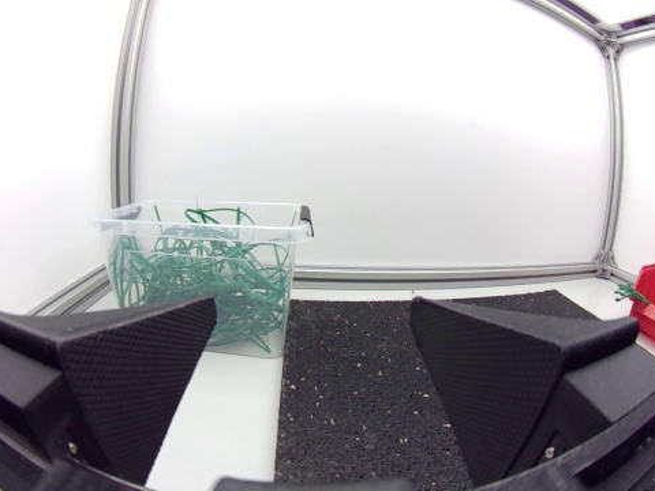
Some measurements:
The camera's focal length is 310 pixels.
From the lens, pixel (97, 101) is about 41.3 cm away.
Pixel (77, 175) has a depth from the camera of 40.1 cm.
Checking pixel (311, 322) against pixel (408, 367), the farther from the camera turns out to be pixel (311, 322).
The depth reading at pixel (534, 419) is 3.8 cm.
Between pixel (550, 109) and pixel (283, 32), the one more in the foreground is pixel (283, 32).
